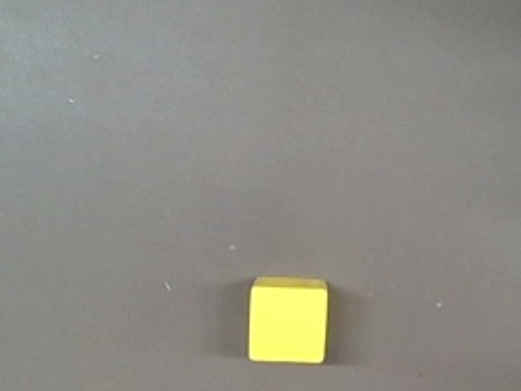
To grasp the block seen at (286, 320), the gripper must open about 0.05 m.
